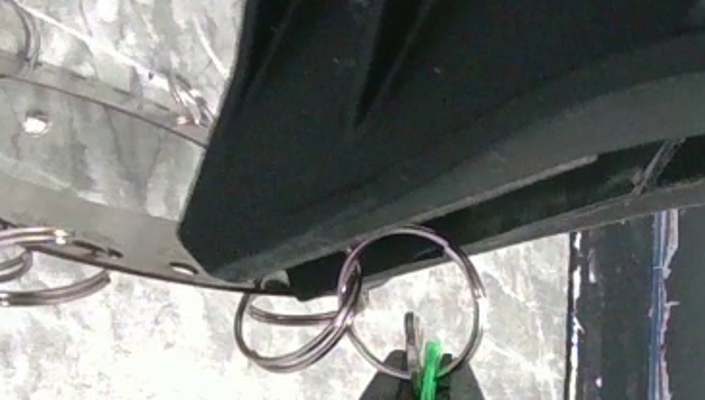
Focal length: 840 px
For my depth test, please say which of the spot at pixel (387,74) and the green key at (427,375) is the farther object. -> The green key at (427,375)
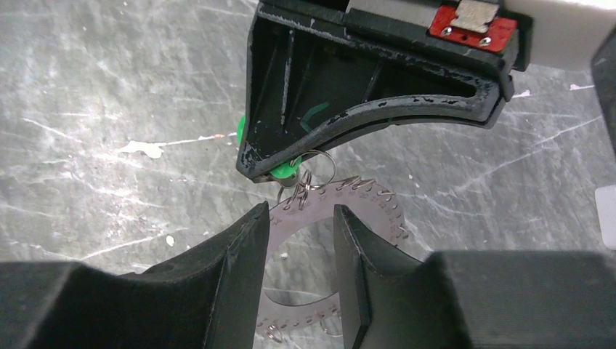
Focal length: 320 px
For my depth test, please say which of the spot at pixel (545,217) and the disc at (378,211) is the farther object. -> The spot at pixel (545,217)
